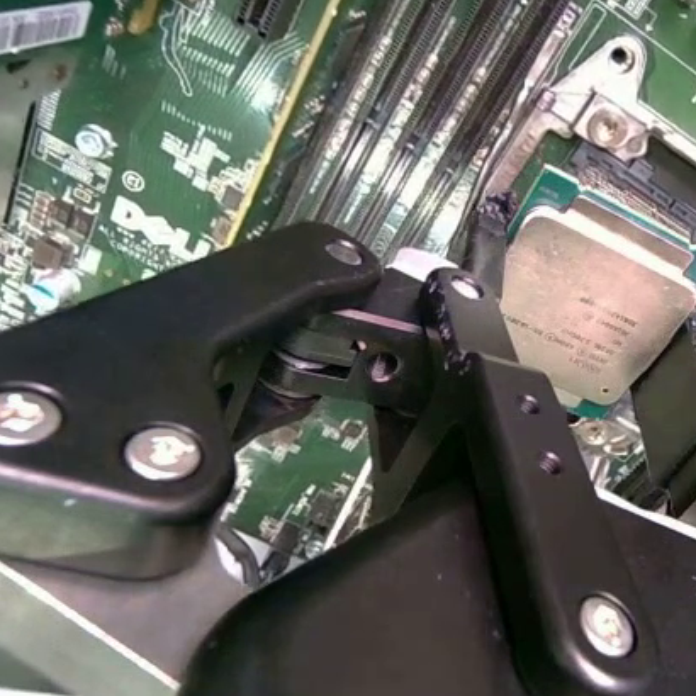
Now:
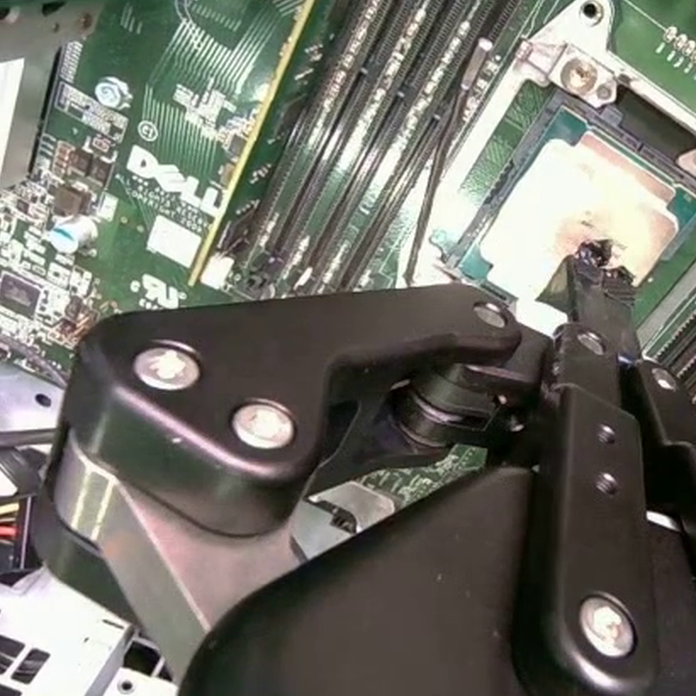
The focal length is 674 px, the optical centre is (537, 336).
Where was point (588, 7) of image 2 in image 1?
[617, 53]
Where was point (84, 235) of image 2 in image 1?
[65, 290]
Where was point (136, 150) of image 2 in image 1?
[121, 201]
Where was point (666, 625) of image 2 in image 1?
on the gripper
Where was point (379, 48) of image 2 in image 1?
[386, 96]
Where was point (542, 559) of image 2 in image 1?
on the gripper
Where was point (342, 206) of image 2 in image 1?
hidden
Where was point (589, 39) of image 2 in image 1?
[619, 88]
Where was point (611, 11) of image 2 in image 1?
[644, 57]
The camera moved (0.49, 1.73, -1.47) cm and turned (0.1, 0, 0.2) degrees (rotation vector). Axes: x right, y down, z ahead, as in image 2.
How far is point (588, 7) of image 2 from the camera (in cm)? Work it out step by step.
Same point in image 1: (617, 53)
Lens distortion: small
Corrected for the turn = (617, 53) rotated by (-0.1, 0, -0.2) degrees = (616, 54)
Shift in y = 54 - 7 = 47 px
Pixels from centre = 54 - 336 = -282 px
Depth = (focal length * move down - pixels from centre * move ahead) / shift = (674 * 1.73 - (-282) * (-1.47)) / 47 = (1166.02 - 414.54) / 47 = 751.48 / 47 = 16.0 cm
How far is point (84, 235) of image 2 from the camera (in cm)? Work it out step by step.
Same point in image 1: (65, 290)
Lens distortion: too large to triangulate
Depth: about 18.9 cm
